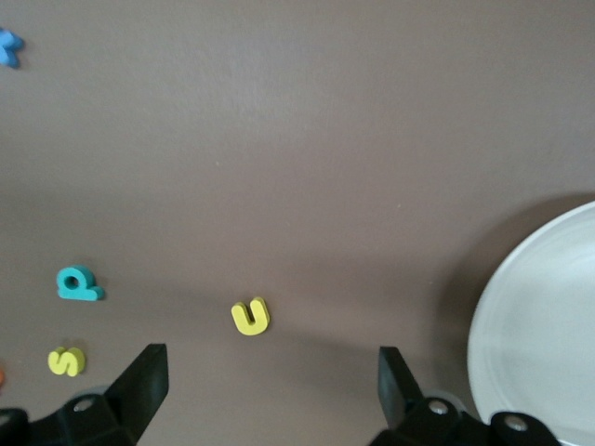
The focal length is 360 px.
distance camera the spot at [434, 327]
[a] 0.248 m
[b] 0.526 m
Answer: a
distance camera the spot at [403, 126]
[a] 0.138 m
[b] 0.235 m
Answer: b
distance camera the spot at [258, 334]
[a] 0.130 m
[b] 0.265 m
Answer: b
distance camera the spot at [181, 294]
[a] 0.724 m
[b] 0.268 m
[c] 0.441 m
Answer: b
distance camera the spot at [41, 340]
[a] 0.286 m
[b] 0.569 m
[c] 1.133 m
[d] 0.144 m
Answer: a
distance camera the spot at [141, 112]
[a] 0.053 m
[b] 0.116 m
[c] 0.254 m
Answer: c
